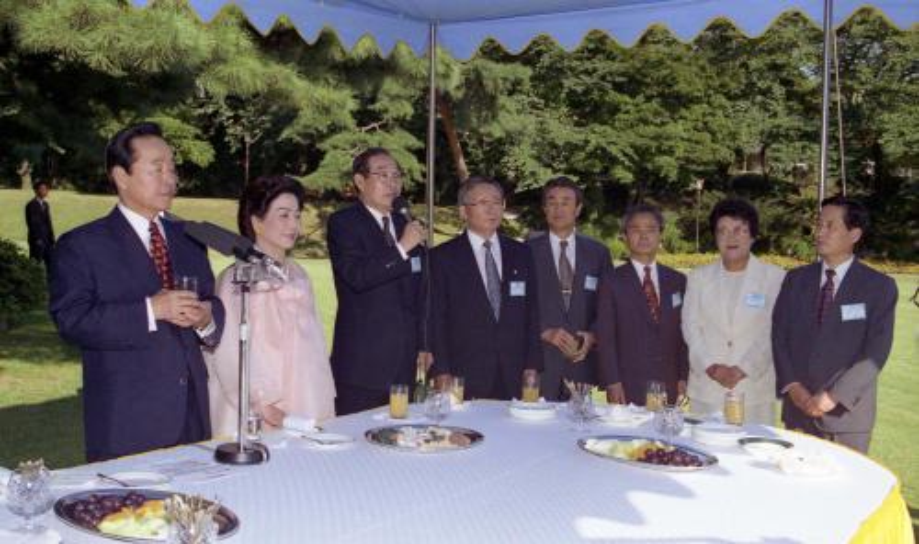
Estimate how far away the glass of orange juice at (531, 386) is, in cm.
330.5
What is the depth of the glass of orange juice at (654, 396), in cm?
315.4
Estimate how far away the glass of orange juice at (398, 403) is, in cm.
301.2
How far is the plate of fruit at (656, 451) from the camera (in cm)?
259.0
